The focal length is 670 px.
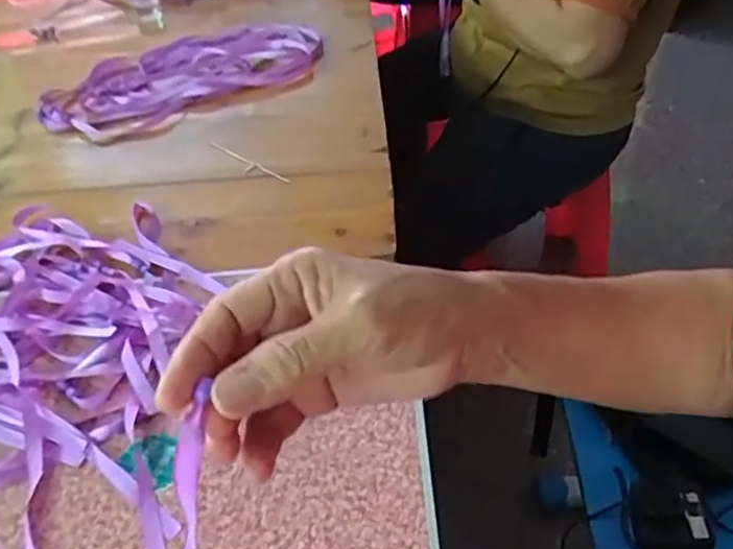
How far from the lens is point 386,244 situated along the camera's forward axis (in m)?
0.586

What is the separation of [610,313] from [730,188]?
1.469 metres

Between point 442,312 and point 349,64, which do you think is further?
point 349,64

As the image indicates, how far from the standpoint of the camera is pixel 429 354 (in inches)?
11.37

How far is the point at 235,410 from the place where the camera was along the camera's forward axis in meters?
0.258

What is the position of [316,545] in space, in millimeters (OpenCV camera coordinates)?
(-29, 161, 399)

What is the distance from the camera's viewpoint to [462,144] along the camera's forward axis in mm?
1032

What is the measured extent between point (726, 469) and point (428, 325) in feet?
1.982

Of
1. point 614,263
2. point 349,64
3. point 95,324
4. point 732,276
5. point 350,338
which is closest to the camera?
point 350,338

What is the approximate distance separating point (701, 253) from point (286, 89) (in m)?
1.245

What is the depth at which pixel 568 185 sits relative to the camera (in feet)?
3.335

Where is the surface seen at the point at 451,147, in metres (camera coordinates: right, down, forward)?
(0.134, -0.199, 1.040)

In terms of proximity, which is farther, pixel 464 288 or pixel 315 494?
pixel 315 494

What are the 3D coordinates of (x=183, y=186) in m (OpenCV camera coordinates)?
(-0.180, -0.087, 0.672)

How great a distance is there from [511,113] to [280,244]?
1.817 feet

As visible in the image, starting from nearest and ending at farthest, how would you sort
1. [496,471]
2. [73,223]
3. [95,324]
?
[95,324] → [73,223] → [496,471]

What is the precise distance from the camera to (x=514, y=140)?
100.3cm

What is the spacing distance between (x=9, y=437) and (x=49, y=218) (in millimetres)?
234

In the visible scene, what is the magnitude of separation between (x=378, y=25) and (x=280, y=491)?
2116mm

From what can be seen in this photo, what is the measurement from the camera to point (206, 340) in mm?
268

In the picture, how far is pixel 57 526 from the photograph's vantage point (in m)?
0.425

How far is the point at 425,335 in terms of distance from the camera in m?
0.281

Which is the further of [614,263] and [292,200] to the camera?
[614,263]
